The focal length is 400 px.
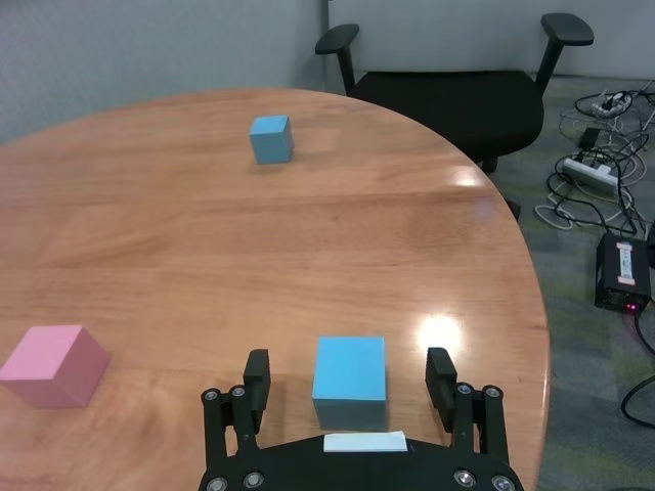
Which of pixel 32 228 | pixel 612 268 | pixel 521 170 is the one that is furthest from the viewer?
pixel 521 170

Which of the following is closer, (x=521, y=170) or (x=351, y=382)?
(x=351, y=382)

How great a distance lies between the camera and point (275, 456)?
102mm

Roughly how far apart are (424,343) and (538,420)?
0.193 ft

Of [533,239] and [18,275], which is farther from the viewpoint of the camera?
[533,239]

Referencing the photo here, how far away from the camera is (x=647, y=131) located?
165.9 centimetres

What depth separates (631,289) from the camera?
1.004 metres

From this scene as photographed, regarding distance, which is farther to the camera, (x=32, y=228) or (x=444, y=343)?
(x=32, y=228)

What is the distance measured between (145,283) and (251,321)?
8.5cm

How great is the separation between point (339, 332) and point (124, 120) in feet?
1.322

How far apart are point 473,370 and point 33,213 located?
0.368m

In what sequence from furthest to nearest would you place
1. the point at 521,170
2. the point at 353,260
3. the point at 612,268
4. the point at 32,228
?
the point at 521,170
the point at 612,268
the point at 32,228
the point at 353,260

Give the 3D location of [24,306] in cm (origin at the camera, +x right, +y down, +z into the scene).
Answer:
(-19.6, 3.7, 26.1)

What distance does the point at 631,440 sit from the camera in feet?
2.697

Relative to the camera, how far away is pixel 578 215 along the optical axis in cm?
132.9

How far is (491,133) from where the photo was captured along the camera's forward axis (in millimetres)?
965

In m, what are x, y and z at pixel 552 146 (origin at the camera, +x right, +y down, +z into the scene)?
(0.943, -0.423, 1.637)

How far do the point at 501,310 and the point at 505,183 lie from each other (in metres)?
1.443

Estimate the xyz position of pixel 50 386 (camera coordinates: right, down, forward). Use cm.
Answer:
(-12.7, 6.4, 18.5)

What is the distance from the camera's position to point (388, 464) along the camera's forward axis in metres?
0.099

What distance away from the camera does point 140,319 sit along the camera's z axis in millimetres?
240

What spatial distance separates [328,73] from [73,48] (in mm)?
944

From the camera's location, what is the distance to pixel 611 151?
1.572 m
